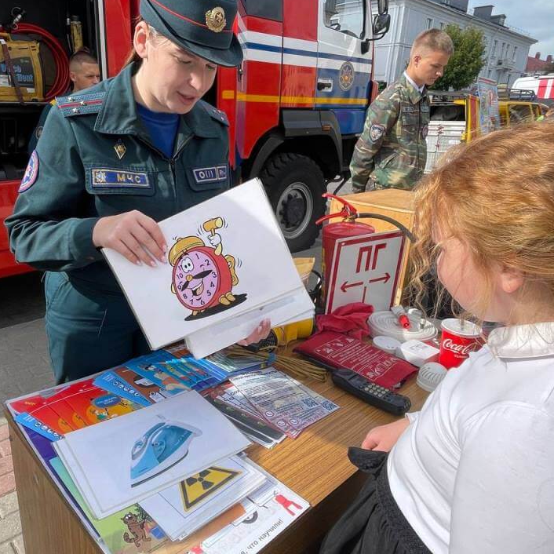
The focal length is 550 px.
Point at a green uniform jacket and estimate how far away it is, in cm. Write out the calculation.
Location: (108, 177)
Opposite edges: (10, 240), (217, 110)
Span in the image = √((217 - 10)² + (240 - 110)²) = 244 px
Actual span ≈ 49.4 cm
Depth = focal length · actual span / span in the image = 550 · 49.4 / 244 = 111.4 cm
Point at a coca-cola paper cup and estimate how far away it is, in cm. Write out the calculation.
Location: (457, 341)
Opposite edges: (446, 366), (468, 321)
Span in the image = √((468 - 446)² + (366 - 321)²) = 50 px
Actual span ≈ 10.3 cm
Depth = focal length · actual span / span in the image = 550 · 10.3 / 50 = 113.3 cm
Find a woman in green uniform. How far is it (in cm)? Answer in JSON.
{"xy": [128, 167], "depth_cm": 111.8}
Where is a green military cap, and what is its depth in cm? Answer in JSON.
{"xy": [193, 12], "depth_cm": 102.6}
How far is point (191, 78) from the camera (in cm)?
108.5
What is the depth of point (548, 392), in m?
0.575
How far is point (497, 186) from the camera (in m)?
0.643
